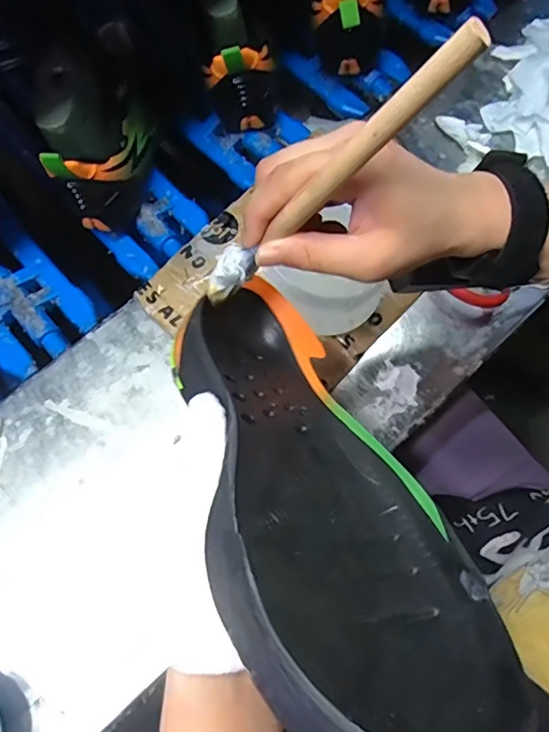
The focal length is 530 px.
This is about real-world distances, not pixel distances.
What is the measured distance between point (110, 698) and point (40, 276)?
359mm

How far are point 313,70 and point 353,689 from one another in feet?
1.968

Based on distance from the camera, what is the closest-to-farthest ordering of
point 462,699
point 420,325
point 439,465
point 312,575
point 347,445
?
point 462,699, point 312,575, point 347,445, point 420,325, point 439,465

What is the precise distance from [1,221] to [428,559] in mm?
509

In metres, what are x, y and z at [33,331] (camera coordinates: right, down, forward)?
(-0.214, -0.031, 0.474)

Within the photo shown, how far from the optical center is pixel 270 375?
315 mm

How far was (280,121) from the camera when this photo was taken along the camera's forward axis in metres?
0.557

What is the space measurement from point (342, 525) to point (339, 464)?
0.131 ft

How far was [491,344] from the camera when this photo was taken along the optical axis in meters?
0.430

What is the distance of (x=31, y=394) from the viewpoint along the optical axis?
42.7 centimetres

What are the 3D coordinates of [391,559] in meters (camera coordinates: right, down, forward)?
(0.046, 0.076, 0.211)

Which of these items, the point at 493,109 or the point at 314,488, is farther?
the point at 493,109

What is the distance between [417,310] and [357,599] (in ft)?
0.997

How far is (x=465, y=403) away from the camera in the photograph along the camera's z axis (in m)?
0.545

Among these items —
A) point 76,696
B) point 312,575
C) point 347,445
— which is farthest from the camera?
point 76,696

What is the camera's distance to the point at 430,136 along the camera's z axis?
503 millimetres

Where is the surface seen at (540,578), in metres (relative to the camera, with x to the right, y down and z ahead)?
(0.108, 0.086, 0.216)

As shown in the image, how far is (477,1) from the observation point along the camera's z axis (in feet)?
2.004

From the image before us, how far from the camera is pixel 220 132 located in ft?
1.830

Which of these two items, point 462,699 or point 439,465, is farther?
point 439,465

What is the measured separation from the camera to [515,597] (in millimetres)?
218

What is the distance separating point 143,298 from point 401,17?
46.2cm

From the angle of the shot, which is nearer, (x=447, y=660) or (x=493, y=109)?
(x=447, y=660)
